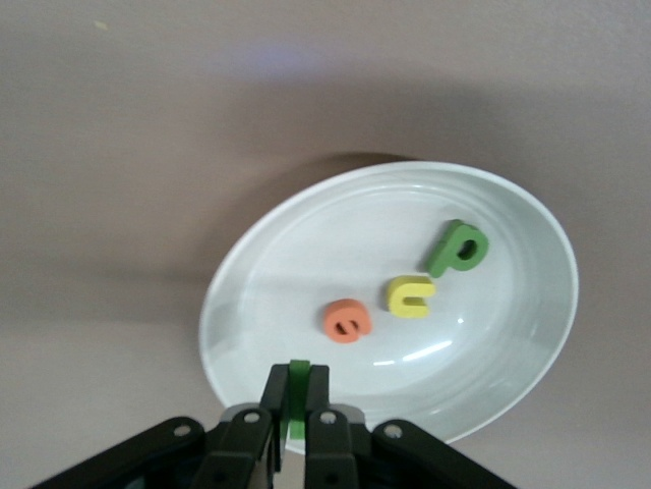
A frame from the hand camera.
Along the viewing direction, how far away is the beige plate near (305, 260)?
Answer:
8 in
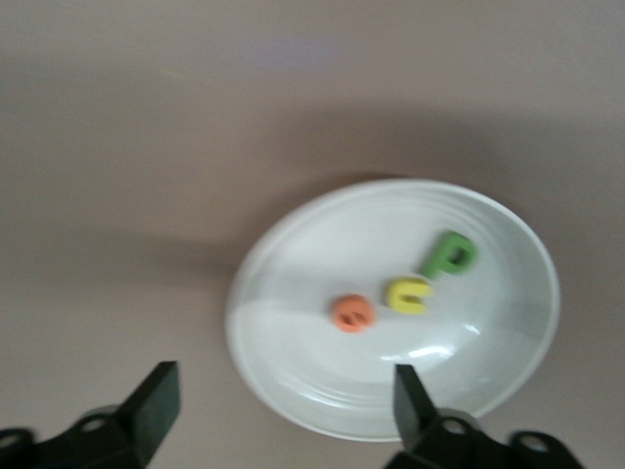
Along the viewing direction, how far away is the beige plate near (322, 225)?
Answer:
9 in
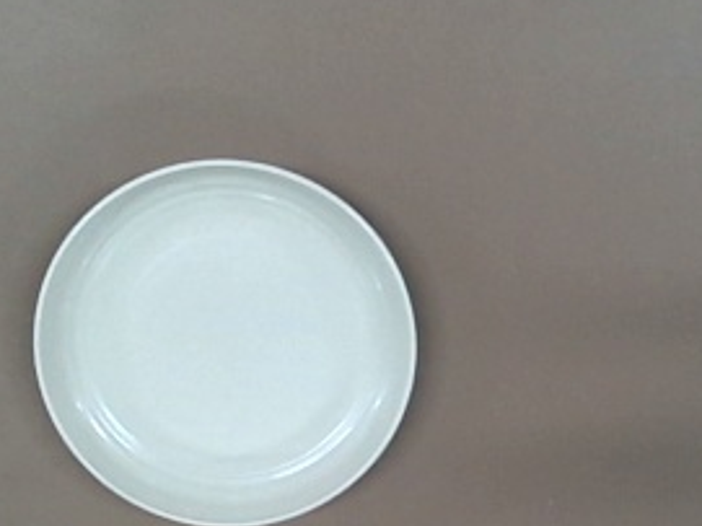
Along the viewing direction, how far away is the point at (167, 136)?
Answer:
21 in
